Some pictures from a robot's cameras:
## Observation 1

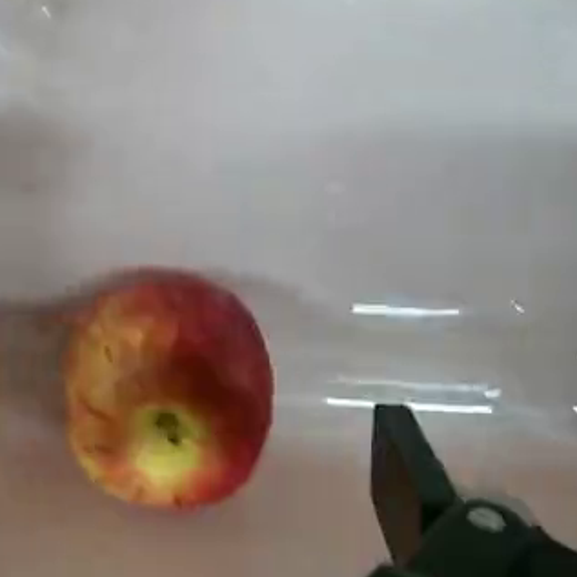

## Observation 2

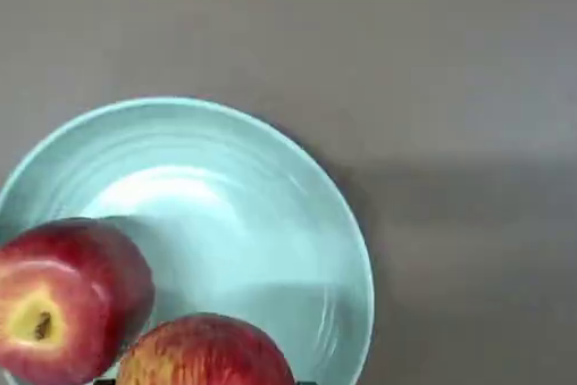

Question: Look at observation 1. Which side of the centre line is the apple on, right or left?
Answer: left

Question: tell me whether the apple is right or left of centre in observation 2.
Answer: left

